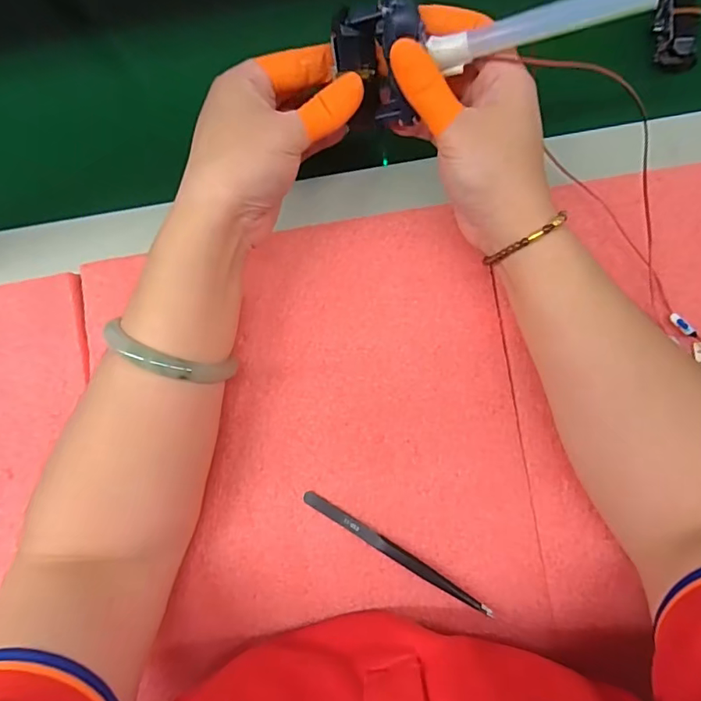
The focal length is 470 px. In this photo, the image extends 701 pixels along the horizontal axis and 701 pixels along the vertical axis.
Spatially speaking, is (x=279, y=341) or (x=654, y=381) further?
(x=279, y=341)

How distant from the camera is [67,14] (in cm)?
64.6

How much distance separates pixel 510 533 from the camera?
11.17 inches

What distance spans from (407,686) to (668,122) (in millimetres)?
376

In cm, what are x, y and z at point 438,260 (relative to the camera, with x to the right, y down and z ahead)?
(5.8, -5.8, 31.0)

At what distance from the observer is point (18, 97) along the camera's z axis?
655 millimetres

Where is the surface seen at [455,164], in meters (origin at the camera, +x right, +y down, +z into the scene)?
(0.054, -0.094, 0.246)

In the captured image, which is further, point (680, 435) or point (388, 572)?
point (388, 572)

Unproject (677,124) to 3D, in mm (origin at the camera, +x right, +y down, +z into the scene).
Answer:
(215, -148, 310)

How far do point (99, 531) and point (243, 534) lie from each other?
0.086m

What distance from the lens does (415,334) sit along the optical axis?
30.7 cm

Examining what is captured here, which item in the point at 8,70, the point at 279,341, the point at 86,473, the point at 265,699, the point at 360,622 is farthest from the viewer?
the point at 8,70

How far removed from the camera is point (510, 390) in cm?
29.6

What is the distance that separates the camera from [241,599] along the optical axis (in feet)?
0.963

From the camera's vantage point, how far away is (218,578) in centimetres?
29.7

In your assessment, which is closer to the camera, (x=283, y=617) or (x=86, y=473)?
(x=86, y=473)

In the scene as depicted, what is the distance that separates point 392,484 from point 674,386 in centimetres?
16.6

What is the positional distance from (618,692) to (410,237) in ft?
0.925

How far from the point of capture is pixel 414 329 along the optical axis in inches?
12.09

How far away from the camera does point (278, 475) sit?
0.303 m

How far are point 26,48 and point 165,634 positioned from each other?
2.296 ft

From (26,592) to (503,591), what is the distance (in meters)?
0.259

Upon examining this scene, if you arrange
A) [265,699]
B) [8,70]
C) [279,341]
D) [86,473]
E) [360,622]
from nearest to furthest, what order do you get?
[265,699], [86,473], [360,622], [279,341], [8,70]
